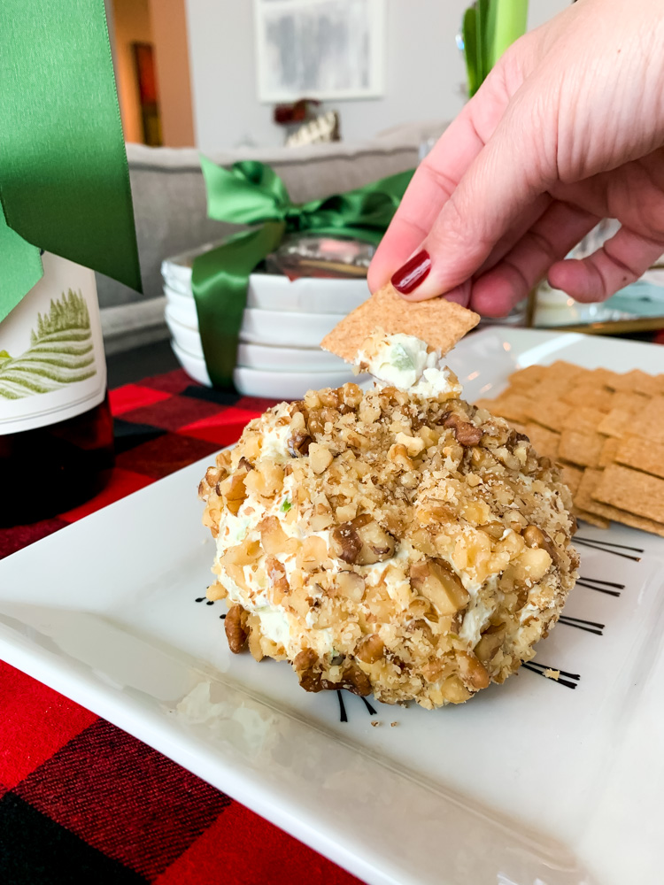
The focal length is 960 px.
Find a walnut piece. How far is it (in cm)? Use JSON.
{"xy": [362, 542], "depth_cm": 25.9}
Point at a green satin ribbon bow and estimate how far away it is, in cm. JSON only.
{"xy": [251, 247], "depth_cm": 45.4}
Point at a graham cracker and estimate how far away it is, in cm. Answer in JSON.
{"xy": [400, 320], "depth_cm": 31.7}
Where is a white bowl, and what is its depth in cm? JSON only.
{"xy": [289, 293], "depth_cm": 43.3}
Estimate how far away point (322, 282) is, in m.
0.43
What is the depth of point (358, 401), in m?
0.30
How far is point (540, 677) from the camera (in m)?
0.28
